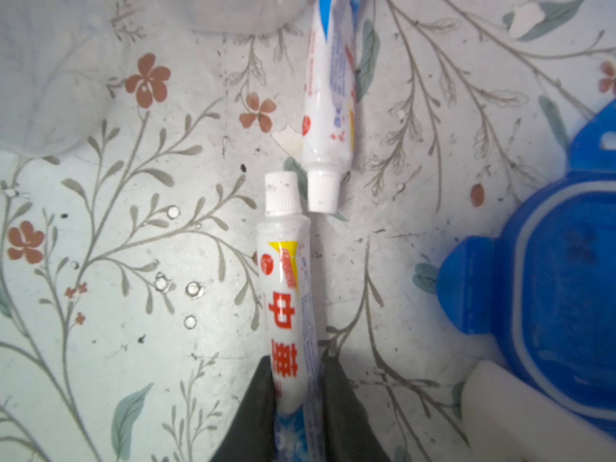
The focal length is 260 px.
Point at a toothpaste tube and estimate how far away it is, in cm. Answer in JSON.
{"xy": [303, 438], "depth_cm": 8.0}
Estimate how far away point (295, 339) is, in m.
0.080
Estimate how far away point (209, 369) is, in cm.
10.0
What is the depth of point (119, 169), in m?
0.104
